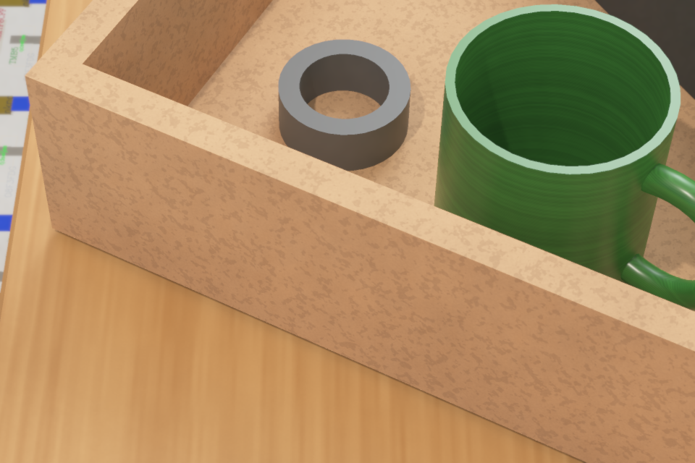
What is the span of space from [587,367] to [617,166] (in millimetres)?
60

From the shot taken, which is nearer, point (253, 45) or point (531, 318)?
point (531, 318)

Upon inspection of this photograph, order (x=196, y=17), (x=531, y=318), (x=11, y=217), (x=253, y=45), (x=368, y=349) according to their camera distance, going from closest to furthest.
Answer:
1. (x=531, y=318)
2. (x=368, y=349)
3. (x=196, y=17)
4. (x=253, y=45)
5. (x=11, y=217)

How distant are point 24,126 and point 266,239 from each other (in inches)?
51.72

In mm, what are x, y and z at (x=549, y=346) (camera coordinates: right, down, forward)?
(59, 34, 507)

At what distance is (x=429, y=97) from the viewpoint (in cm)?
63.5

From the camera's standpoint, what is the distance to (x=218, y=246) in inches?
21.83

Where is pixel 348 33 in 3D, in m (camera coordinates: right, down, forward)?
(0.000, -0.075, 0.656)

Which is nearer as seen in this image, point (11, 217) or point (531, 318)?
point (531, 318)

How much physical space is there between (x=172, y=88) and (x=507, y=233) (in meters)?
0.145

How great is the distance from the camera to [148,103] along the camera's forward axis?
532 millimetres

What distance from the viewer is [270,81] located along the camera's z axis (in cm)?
63.9

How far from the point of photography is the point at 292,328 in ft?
1.864

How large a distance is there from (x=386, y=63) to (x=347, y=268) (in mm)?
117

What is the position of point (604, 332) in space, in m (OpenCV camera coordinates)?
(0.073, 0.029, 0.490)

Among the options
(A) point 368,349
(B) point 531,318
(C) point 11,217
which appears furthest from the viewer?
(C) point 11,217

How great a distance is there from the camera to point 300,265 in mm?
539

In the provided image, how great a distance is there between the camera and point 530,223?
20.78 inches

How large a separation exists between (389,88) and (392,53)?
1.63 inches

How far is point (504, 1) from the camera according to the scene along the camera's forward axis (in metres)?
0.668

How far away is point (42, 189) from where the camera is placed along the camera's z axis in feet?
2.005

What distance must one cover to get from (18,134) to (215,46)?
1206 millimetres
